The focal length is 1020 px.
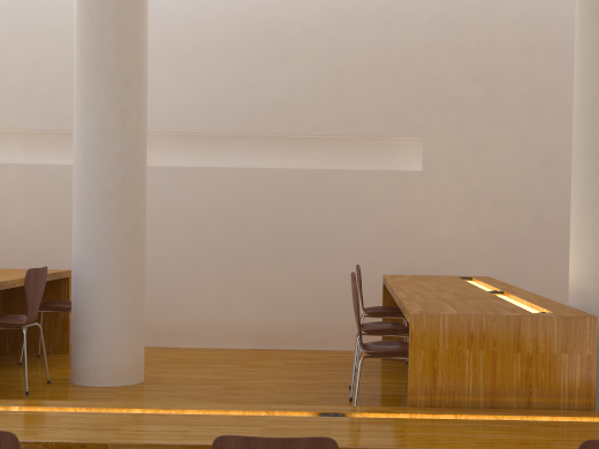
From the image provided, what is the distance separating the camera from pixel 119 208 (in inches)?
235

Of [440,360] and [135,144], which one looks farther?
[135,144]

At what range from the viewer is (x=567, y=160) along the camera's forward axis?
25.3ft

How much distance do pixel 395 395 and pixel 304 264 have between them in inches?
87.0

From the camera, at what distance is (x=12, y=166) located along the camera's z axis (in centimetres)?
789

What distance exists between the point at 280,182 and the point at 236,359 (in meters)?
1.45

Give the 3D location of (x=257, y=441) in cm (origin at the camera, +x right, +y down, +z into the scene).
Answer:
(-13, 65, 306)

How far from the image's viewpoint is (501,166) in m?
7.72

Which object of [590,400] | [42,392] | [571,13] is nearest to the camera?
[590,400]

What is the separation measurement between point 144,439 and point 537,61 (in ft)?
17.2

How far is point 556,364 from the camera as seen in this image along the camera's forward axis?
4.08 metres

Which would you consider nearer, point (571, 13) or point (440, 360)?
point (440, 360)

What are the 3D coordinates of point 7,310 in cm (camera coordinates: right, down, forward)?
(-208, 61, 737)

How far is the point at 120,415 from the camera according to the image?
386cm

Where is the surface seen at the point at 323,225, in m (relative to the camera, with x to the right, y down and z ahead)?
(0.18, 0.01, 7.78)

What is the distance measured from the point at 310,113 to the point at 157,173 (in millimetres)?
1251

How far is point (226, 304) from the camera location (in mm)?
7819

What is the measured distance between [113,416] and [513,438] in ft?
4.85

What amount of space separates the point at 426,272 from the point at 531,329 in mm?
3657

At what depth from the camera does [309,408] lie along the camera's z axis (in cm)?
405

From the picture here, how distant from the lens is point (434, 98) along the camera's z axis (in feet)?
25.4

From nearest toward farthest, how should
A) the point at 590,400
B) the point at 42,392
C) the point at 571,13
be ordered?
the point at 590,400 < the point at 42,392 < the point at 571,13

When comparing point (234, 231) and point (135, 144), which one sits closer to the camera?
point (135, 144)
